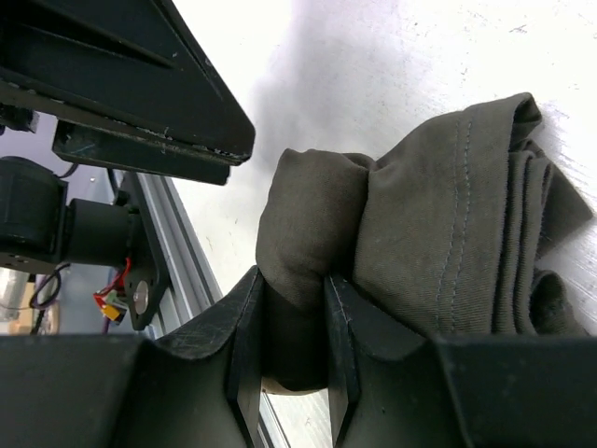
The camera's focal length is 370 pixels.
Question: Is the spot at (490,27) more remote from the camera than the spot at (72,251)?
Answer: No

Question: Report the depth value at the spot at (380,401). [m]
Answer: Approx. 0.055 m

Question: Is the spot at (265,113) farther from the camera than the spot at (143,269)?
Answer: No

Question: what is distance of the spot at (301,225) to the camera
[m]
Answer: Approx. 0.123 m

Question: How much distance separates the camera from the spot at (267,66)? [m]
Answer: Approx. 0.245 m

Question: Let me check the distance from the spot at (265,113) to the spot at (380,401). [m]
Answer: Approx. 0.207 m

